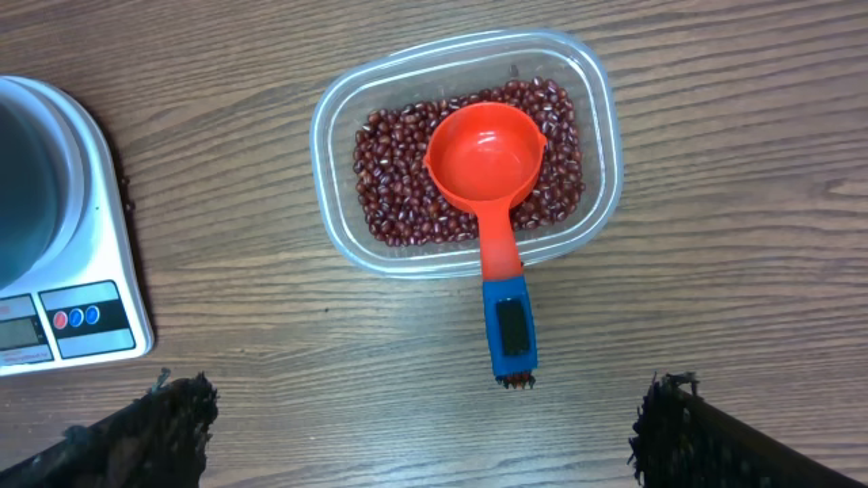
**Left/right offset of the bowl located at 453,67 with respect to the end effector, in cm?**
1.1cm to the right.

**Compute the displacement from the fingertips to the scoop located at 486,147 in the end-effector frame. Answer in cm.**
3.2cm to the right, 1.2cm up and 19.5cm forward.

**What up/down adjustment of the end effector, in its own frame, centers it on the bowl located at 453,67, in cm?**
5.9cm up.

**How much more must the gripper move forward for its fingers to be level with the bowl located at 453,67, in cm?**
17.9cm.

